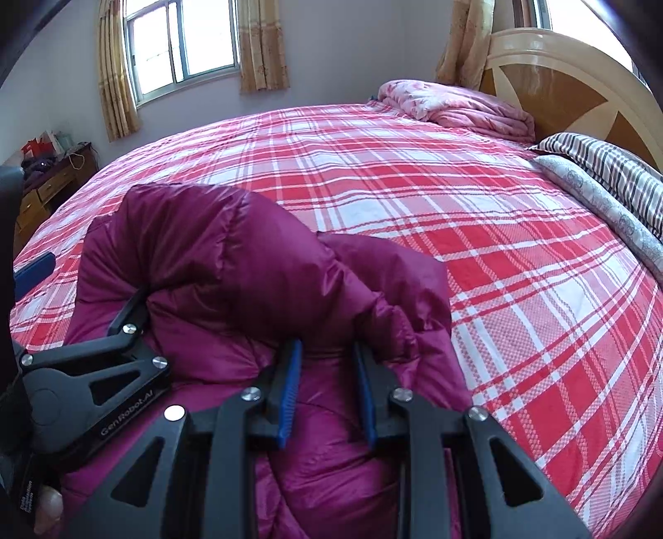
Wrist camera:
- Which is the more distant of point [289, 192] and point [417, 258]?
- That would be point [289, 192].
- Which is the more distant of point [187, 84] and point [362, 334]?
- That would be point [187, 84].
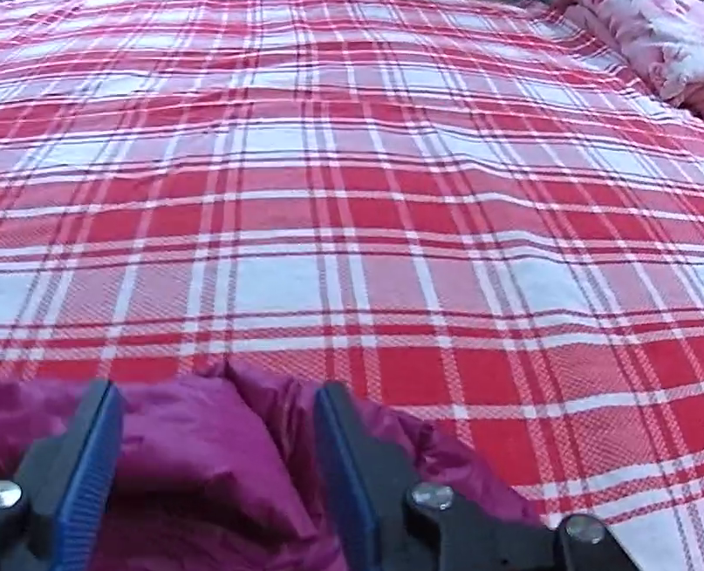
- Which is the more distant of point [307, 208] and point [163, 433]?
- That would be point [307, 208].
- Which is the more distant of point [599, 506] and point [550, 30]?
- That would be point [550, 30].
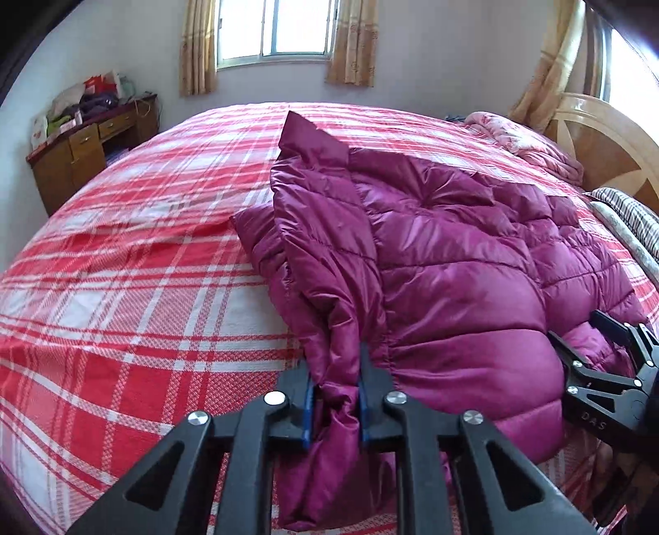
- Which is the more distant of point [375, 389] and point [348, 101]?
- That would be point [348, 101].
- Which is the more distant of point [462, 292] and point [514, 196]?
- That would be point [514, 196].
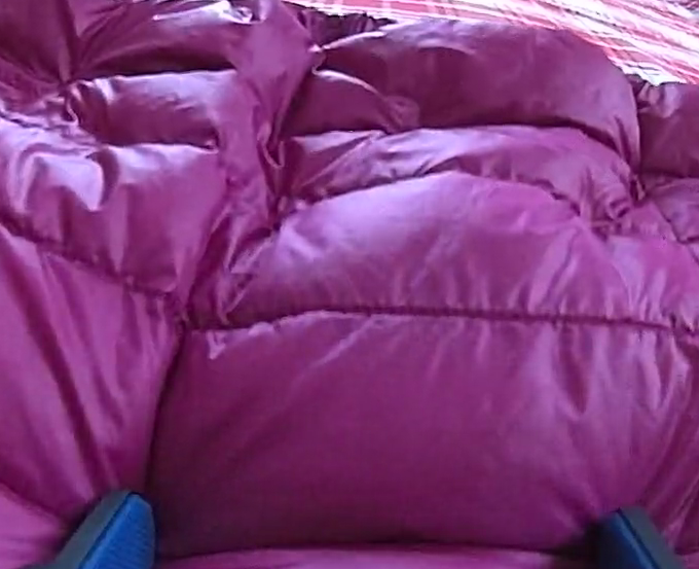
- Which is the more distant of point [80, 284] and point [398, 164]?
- That would be point [398, 164].
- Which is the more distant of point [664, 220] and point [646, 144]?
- That would be point [646, 144].
